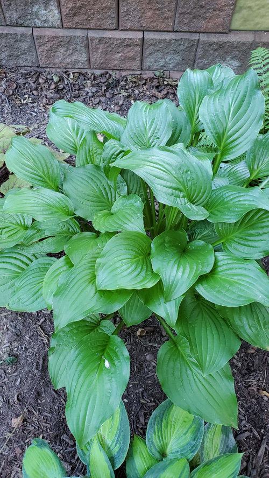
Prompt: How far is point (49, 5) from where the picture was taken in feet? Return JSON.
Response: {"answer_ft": 6.1}

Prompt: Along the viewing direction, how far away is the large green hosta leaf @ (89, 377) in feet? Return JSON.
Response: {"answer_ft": 3.4}

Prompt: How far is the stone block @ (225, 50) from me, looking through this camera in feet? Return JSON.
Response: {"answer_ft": 6.5}

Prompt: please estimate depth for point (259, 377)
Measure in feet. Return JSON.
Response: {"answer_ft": 4.3}

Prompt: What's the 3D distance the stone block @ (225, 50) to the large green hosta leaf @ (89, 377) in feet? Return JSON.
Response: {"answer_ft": 5.3}

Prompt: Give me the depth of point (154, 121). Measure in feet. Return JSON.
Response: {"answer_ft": 4.1}

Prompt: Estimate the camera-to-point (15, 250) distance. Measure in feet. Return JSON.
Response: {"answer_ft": 4.3}

